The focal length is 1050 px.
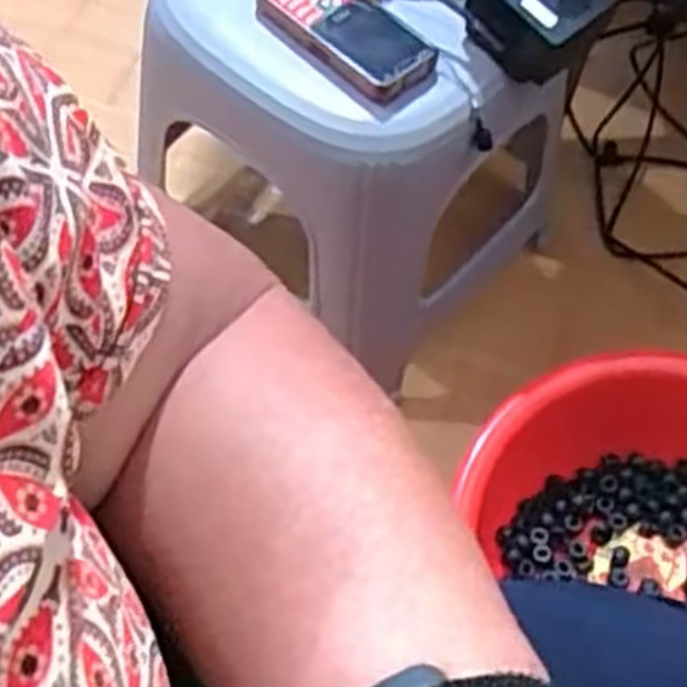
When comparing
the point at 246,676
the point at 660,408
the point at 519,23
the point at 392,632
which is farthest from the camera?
the point at 660,408

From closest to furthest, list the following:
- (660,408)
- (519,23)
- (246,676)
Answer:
1. (246,676)
2. (519,23)
3. (660,408)

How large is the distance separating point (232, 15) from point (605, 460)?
1.523ft

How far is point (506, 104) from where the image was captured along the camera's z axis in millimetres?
741

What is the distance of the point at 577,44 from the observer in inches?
27.30

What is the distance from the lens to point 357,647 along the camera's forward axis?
0.716 ft

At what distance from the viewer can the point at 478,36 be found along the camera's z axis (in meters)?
0.695

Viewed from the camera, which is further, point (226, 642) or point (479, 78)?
point (479, 78)

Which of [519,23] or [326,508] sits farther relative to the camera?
[519,23]

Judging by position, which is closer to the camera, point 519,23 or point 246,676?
point 246,676

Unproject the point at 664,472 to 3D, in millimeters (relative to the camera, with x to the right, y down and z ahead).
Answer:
(265, 106, 869)

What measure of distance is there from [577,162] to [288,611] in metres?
0.872

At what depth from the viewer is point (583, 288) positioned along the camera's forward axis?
0.982m

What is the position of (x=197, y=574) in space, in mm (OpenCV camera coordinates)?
(-35, 55, 250)

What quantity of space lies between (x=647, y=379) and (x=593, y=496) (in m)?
0.104

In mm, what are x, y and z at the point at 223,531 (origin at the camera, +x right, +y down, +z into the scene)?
(-28, 44, 247)

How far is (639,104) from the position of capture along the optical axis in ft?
3.590

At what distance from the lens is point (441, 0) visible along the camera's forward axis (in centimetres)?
70.7

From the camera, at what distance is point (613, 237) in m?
1.000

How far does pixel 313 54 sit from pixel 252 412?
0.480 m

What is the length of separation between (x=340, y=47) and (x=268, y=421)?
0.476 meters

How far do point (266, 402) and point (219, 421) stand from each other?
0.042ft

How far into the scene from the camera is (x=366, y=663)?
0.215 m
